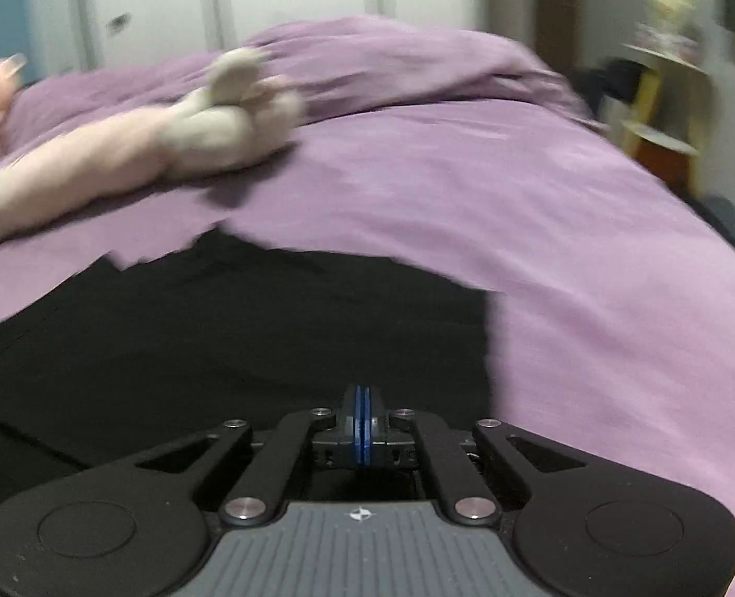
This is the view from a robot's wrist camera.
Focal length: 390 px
I want to know how far the spot at pixel x=107, y=424 is from the camera. Answer in metres.
=> 0.167m.
Can you tell how far the spot at pixel x=200, y=414 is from the camera in metres?
=> 0.174m.
Which is farther from the spot the photo was taken from, the spot at pixel x=613, y=320 or the spot at pixel x=24, y=273?
=> The spot at pixel x=24, y=273.
